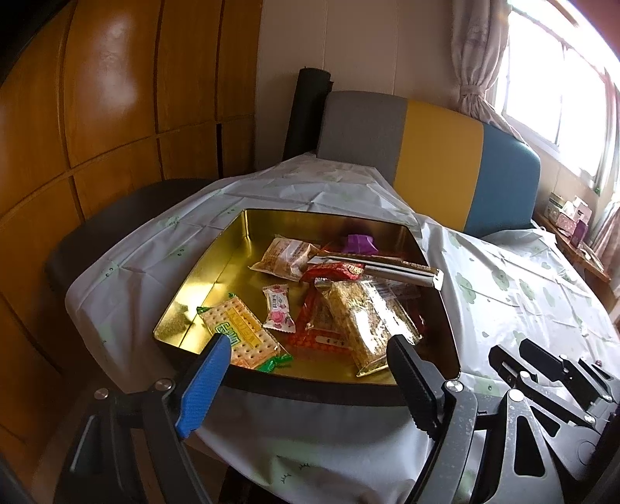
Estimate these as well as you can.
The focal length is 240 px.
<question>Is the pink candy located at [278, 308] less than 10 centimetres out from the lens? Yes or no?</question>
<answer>No.</answer>
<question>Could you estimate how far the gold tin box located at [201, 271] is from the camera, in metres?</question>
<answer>The camera is 0.264 metres from the gold tin box located at [201, 271].</answer>
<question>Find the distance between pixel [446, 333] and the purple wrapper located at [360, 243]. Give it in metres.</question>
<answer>It comes to 0.176 metres.</answer>
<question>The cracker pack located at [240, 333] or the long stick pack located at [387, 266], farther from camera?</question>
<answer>I'd go with the long stick pack.</answer>
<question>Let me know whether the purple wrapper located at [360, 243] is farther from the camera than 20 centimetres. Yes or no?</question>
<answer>Yes.</answer>
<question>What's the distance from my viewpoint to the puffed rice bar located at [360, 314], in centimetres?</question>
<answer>Close to 22.0 centimetres.</answer>
